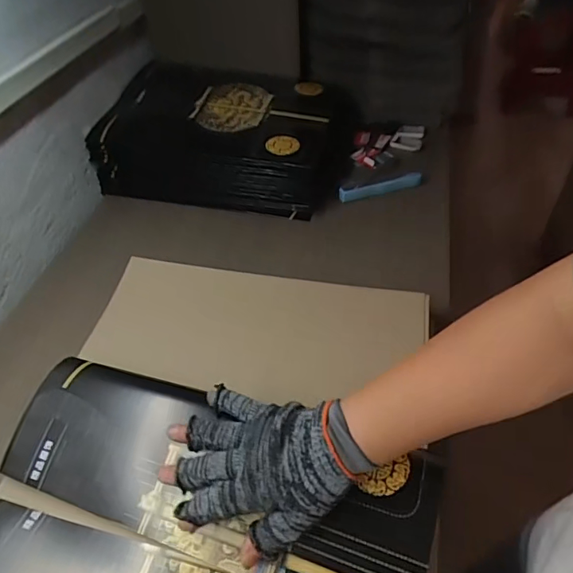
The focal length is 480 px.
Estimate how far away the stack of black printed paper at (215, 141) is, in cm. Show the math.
Edges: (95, 123), (343, 156)
Actual size ≈ 45.0 cm
Size in the image = sqrt((343 - 95)^2 + (156 - 123)^2) = 250 px
Depth = focal length * actual size / size in the image = 480 * 45.0 / 250 = 86.4 cm
